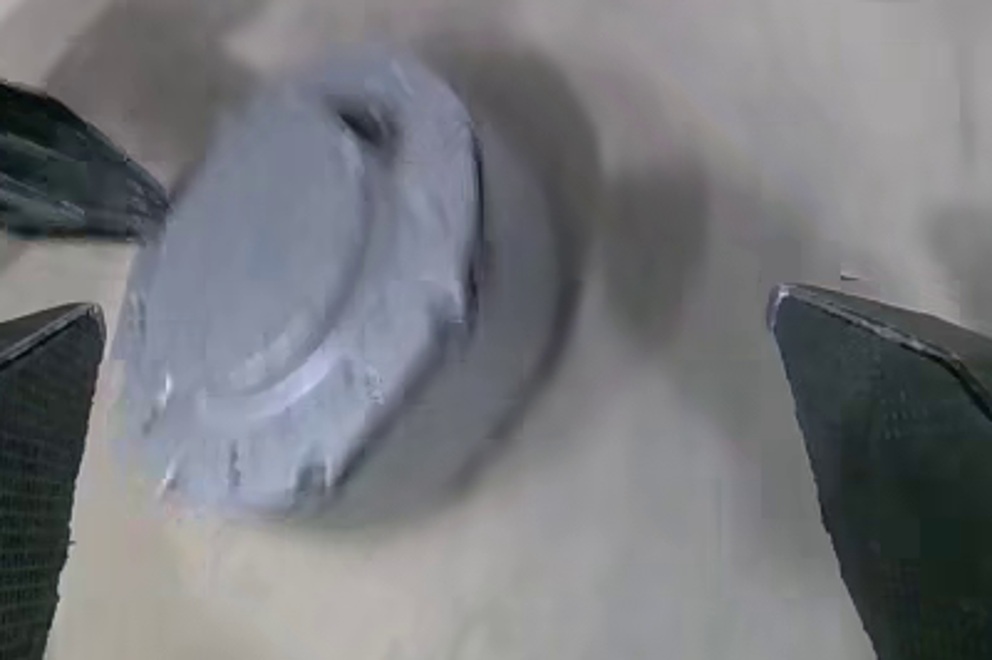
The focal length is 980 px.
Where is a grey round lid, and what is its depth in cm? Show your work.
Position in the image: (301, 289)
Endpoints: (177, 491), (436, 77)
Apparent size = √((436 - 177)² + (491 - 77)²) = 488 px
Physical size ≈ 8.7 cm
Depth = focal length × physical size / apparent size = 980 × 8.7 / 488 = 17.5 cm
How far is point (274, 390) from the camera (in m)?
0.162
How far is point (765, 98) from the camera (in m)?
0.166
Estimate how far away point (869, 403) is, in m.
0.082
